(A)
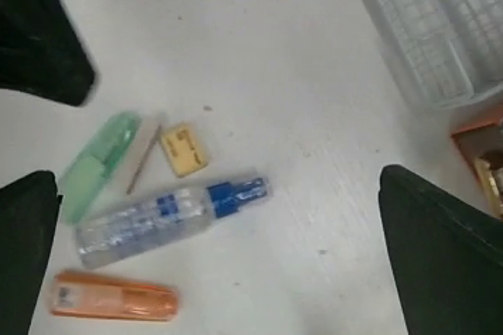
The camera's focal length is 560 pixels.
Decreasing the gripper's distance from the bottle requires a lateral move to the left.
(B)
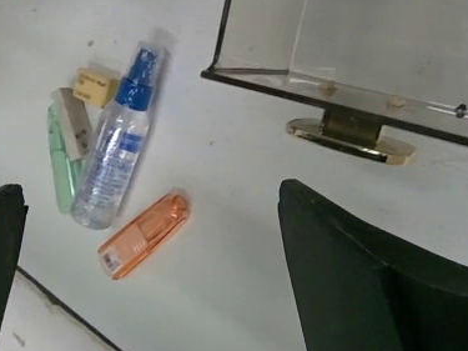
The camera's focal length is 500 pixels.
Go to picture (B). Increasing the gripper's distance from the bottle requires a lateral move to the right.
